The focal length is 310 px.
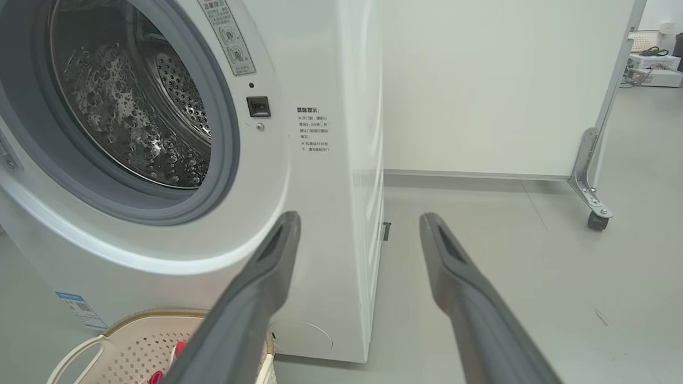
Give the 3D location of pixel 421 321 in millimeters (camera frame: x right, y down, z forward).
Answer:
(143, 235, 554)

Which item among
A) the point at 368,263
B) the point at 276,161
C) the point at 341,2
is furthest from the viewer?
the point at 368,263

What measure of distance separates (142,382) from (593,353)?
70.6 centimetres

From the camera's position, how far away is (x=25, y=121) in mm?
342

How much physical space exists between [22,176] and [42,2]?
214mm

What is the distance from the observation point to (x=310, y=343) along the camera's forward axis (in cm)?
45.9

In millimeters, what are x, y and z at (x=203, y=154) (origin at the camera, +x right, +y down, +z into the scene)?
(-286, -77, 637)

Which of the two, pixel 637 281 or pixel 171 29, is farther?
pixel 637 281

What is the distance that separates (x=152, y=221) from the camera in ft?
1.275

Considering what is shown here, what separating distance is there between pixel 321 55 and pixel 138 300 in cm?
45.8

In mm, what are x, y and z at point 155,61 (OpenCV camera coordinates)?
(-361, -252, 592)

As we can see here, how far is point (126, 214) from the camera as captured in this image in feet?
1.272

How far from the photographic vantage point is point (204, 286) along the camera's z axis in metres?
0.417

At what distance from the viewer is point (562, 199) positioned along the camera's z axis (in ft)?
2.758

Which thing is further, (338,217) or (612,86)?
(612,86)

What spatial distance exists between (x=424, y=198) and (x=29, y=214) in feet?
2.687

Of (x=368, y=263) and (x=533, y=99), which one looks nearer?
(x=368, y=263)

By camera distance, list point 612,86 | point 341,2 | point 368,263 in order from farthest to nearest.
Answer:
point 612,86
point 368,263
point 341,2

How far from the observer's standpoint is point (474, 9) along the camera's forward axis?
2.158 ft

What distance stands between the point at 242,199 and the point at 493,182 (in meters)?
0.823

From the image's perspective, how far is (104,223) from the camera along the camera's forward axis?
40.7 cm

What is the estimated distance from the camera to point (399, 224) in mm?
802

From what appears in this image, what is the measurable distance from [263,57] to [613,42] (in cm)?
79.5
